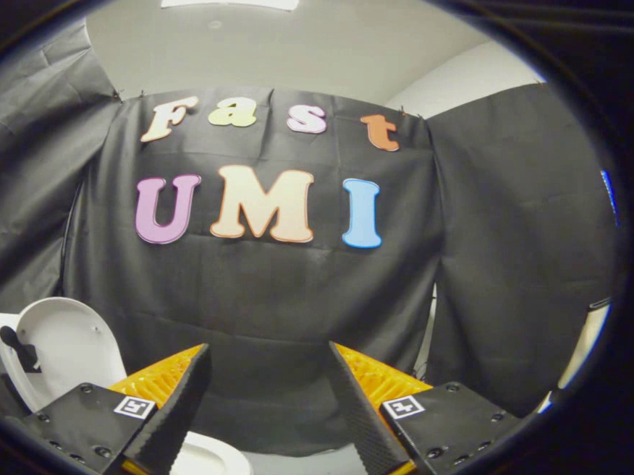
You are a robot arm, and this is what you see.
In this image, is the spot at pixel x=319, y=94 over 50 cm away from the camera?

yes

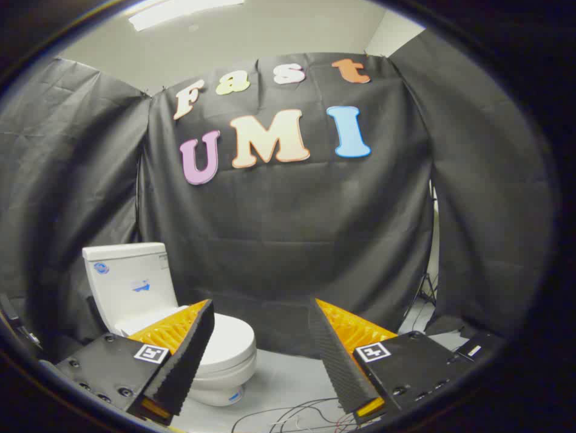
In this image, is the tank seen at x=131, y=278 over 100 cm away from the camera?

no

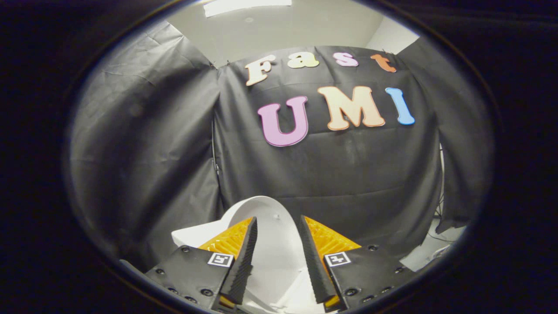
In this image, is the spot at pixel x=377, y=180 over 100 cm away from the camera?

no

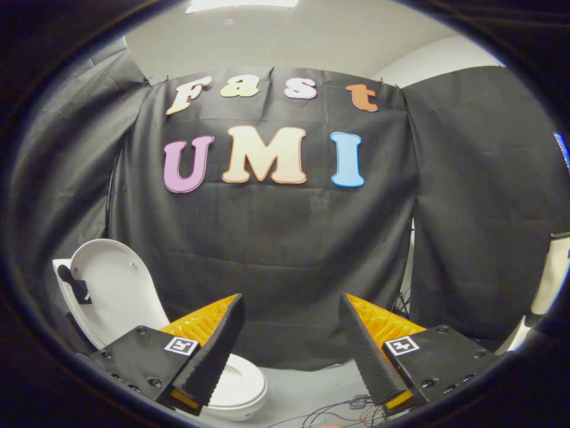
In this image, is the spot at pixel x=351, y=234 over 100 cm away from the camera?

no

